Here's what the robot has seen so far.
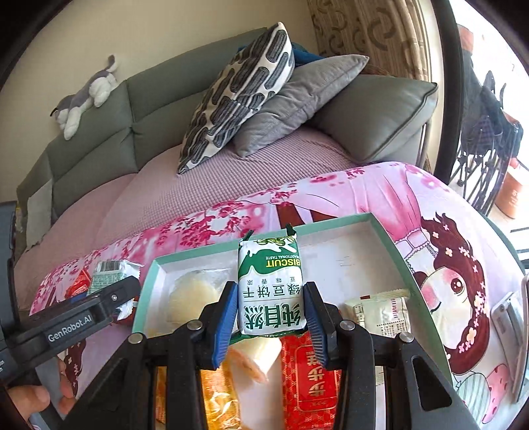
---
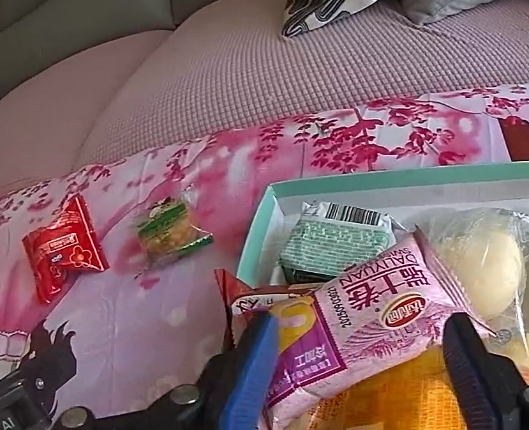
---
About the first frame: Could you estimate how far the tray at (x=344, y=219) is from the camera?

22.9 cm or so.

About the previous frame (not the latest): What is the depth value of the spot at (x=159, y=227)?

34.4 cm, roughly.

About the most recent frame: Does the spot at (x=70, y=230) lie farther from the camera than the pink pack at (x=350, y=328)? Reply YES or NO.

YES

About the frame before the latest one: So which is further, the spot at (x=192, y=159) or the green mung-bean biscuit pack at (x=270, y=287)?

The spot at (x=192, y=159) lies farther out.

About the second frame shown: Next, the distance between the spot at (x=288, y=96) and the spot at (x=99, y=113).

My estimate is 38.7 cm.

